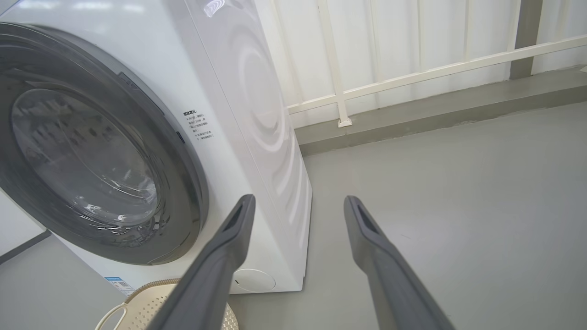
Prompt: For this image, determine the depth of point <441, 80>. Give it in cm. Just the number.
Response: 103.2

Prompt: Compare the depth of point <108, 70> and point <100, 214>; which is closer to the camera?
Response: point <108, 70>

Prompt: Estimate the camera's range to point <280, 295>. Give it in cm. Just the number.
Response: 52.8

Prompt: Work out how far point <144, 226> is from the camera's viewpoint. Give it in cm. Just the number.
Response: 43.6

Prompt: Need depth of point <144, 201> from the camera. Give it in cm. Just the number.
Response: 49.6

Prompt: the camera and point <324, 262> more than 40 centimeters apart? Reply YES or NO.
Response: YES

Prompt: Straight-line distance, point <324, 262> to point <144, 201>? Give it in cm. Just the number.
Response: 44.8

